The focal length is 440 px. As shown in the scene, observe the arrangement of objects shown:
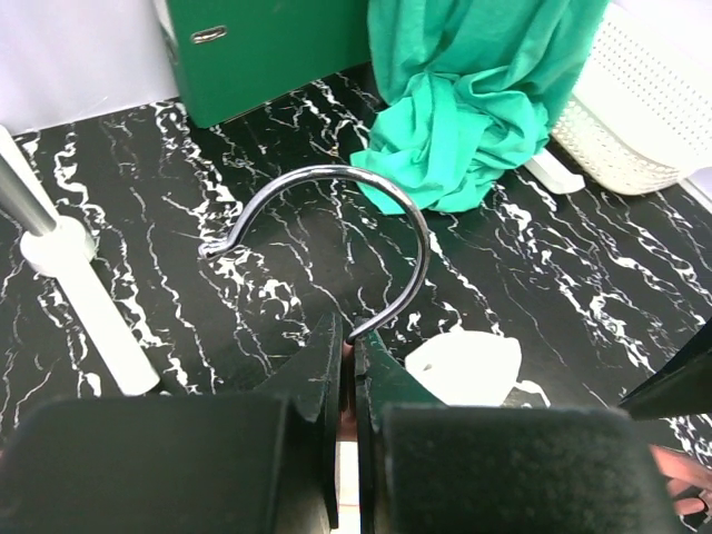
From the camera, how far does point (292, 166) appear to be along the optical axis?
21.12 inches

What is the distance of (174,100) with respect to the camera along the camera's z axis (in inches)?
22.43

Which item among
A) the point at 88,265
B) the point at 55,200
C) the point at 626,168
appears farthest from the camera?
the point at 626,168

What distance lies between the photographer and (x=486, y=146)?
52.5 cm

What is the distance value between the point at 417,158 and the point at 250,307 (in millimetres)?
257

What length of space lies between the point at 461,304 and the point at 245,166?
303 mm

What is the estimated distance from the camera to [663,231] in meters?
0.555

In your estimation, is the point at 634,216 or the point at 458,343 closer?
the point at 458,343

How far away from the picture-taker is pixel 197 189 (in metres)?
0.502

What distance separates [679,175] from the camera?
1.768ft

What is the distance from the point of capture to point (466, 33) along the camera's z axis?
486 millimetres

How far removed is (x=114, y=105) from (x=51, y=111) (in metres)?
0.068

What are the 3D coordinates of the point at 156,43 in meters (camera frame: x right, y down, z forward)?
(-0.239, -0.270, 0.509)

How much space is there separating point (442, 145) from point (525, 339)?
238 mm

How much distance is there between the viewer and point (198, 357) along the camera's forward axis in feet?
1.333

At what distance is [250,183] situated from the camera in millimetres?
516

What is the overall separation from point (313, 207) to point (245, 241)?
89 mm

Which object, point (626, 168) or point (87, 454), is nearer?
point (87, 454)

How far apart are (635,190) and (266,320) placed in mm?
496

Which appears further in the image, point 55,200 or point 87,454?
point 55,200

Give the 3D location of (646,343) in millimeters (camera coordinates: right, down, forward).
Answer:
(317, 79, 471)

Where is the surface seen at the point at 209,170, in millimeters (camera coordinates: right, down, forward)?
(-177, -120, 518)

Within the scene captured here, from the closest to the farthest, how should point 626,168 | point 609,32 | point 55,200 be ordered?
point 55,200 < point 626,168 < point 609,32
